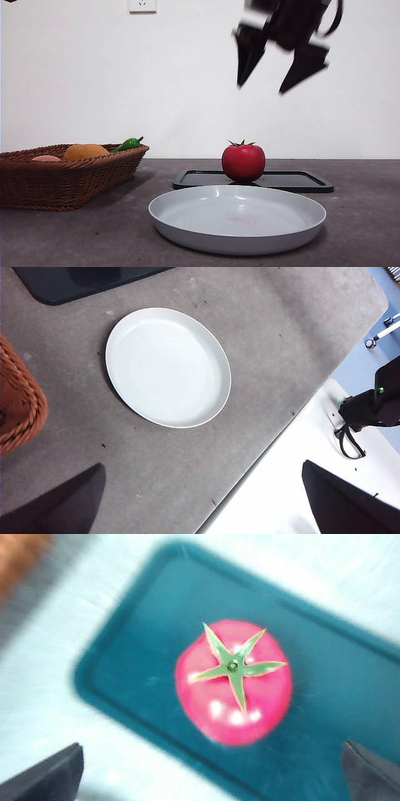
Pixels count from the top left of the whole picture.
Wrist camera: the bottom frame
Question: Which way should I jog the tool to line it up with the tomato at (232, 682), left or right?
Answer: Right.

Question: how much do we shift the wrist sideways to center the fingers on the tray at (355, 715)
Answer: Right: 4.2in.

Question: Estimate how far from the lens the tray at (355, 715) is.
Answer: Approx. 11.0in.

Question: Would a 2in advance of the TCP along its approach vector fall short of the tomato at (232, 682)?
Answer: Yes.

